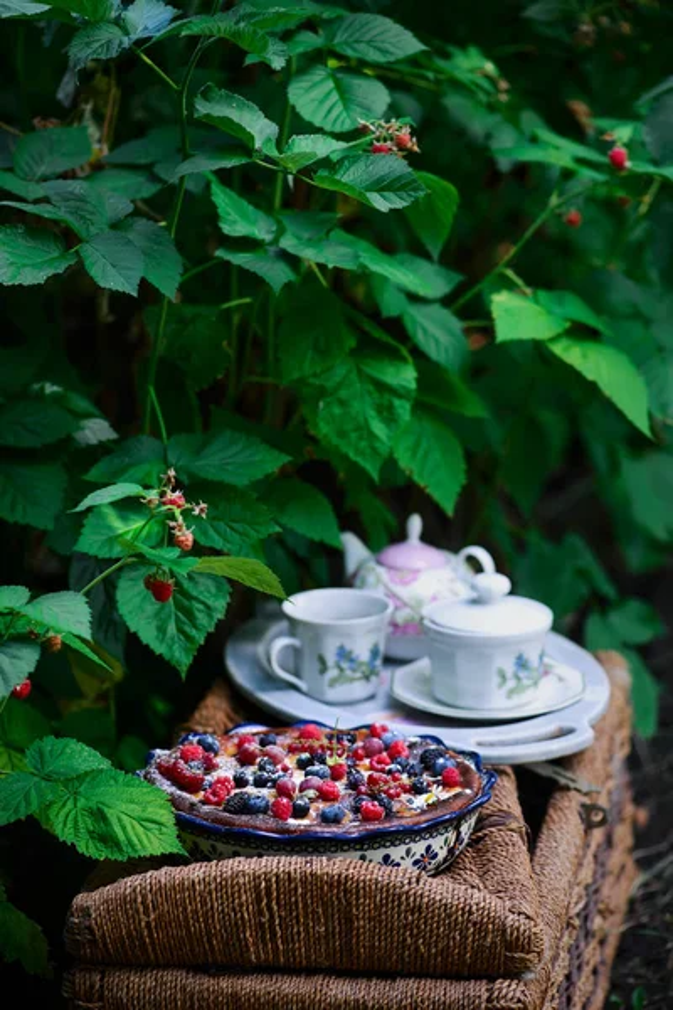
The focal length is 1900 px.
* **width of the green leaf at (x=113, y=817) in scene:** 0.06 m
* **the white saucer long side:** 0.15 m
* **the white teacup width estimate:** 0.09 m
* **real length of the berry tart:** 0.24 m
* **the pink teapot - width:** 0.12 m
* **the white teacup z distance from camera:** 1.51 m
